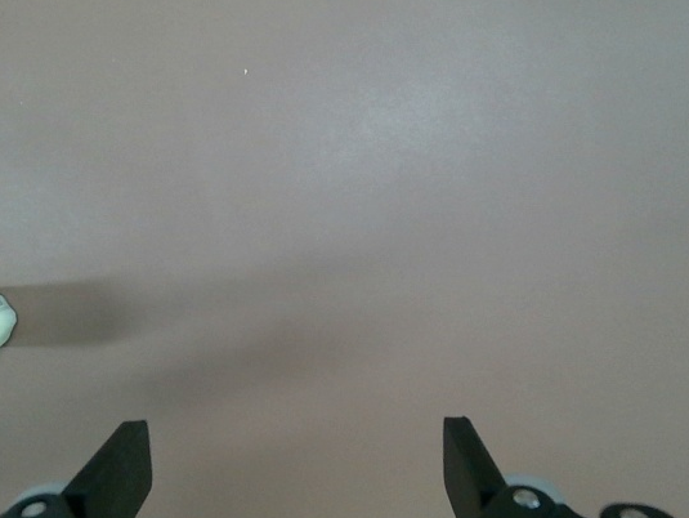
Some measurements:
Prompt: Determine whether the point at x=14, y=62 is positioned at a distance of less than 0.4 m from the camera.
Response: no

Prompt: Determine whether the point at x=35, y=503 is positioned at a distance of less than 0.06 m from the camera.
Response: no

Prompt: Determine whether the point at x=97, y=188 is positioned at a distance of less than 1 m from the camera.
Response: yes

Prompt: Determine whether the point at x=515, y=431 is positioned at a distance of less than 1.5 m from the camera.
Response: yes

